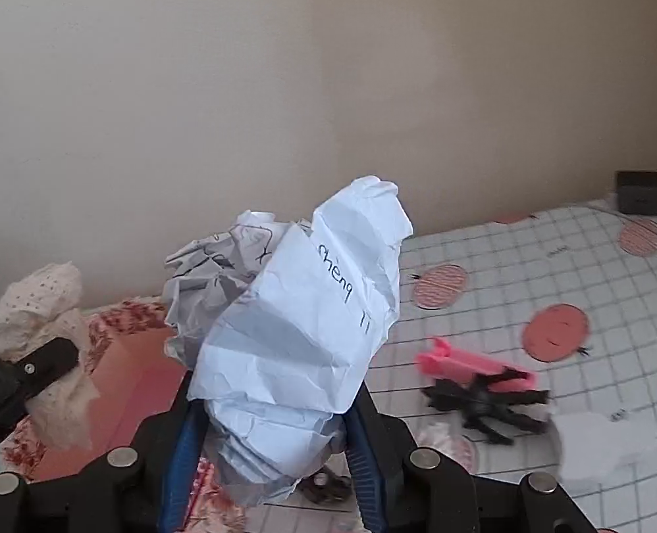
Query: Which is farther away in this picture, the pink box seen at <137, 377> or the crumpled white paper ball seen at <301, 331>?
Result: Between the pink box seen at <137, 377> and the crumpled white paper ball seen at <301, 331>, the one lying at greater depth is the pink box.
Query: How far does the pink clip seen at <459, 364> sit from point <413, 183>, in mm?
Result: Straight-line distance, point <413, 183> to the pink clip seen at <459, 364>: 315 mm.
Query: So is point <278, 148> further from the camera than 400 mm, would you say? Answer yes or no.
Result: Yes.
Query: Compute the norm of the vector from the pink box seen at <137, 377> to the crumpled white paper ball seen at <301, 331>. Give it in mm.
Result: Measured point to point, the pink box seen at <137, 377> and the crumpled white paper ball seen at <301, 331> are 449 mm apart.
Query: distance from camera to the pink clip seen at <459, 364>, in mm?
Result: The scene depth at the pink clip seen at <459, 364> is 305 mm.
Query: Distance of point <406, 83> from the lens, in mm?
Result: The depth of point <406, 83> is 475 mm.
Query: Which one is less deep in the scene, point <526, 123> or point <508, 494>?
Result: Depth-wise, of point <526, 123> and point <508, 494>, the nearer is point <508, 494>.
